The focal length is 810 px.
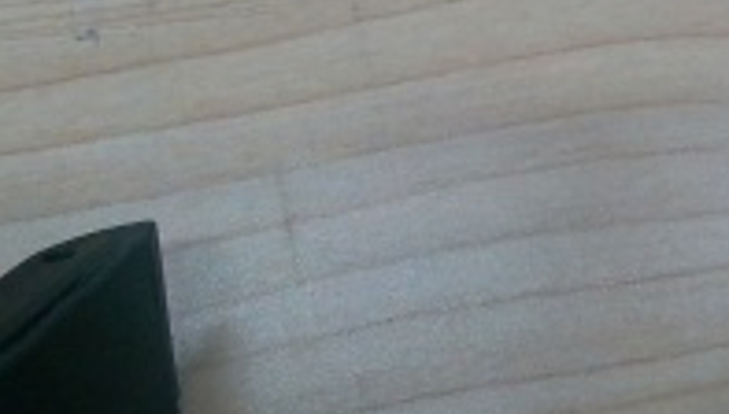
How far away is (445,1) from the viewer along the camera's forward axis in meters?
0.127

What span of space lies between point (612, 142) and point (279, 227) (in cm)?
4.9

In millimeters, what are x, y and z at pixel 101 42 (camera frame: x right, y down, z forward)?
(-40, -25, 131)

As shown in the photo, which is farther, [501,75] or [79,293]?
[501,75]

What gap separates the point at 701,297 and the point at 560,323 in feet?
0.063

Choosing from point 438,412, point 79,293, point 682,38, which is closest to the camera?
point 79,293

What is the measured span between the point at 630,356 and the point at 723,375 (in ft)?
0.039

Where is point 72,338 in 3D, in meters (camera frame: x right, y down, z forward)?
(-0.025, 0.011, 0.073)

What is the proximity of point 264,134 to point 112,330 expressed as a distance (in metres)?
0.047

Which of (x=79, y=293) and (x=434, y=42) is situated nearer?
(x=79, y=293)

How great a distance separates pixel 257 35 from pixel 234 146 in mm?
20

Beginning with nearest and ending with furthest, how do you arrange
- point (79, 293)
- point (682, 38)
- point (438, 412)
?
point (79, 293) → point (438, 412) → point (682, 38)

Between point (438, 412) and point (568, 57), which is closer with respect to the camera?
point (438, 412)

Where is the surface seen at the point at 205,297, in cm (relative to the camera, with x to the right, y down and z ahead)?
(-2.0, 1.2, 11.0)

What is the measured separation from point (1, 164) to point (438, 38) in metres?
0.066

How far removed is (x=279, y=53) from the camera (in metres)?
0.127

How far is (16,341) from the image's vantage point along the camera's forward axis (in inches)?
2.71

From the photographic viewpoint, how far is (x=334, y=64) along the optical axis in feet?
0.408

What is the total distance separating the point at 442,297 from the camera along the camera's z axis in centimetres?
10.6

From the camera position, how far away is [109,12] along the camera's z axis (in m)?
0.134

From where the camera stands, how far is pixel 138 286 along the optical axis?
0.084 metres

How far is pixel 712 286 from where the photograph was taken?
0.332 ft

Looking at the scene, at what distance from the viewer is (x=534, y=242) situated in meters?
0.107
